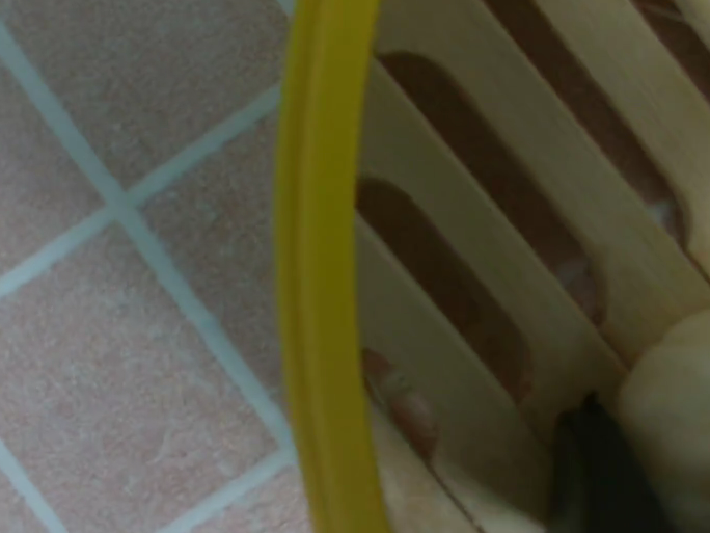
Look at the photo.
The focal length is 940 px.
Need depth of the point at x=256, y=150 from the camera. 148 mm.
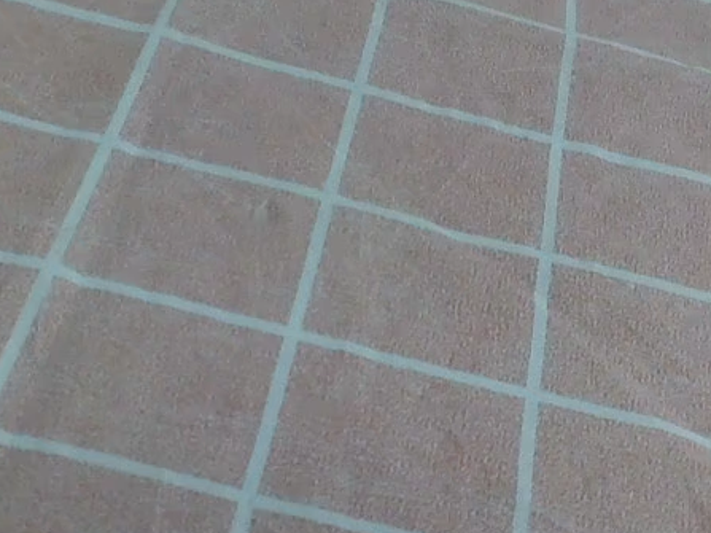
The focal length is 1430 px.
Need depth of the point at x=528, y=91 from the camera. 346 mm.
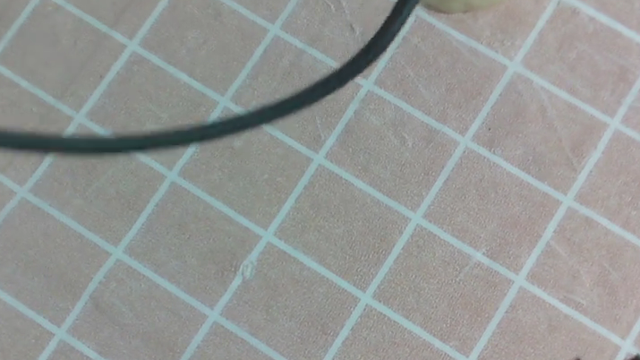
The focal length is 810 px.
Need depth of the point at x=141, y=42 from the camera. 356 mm.
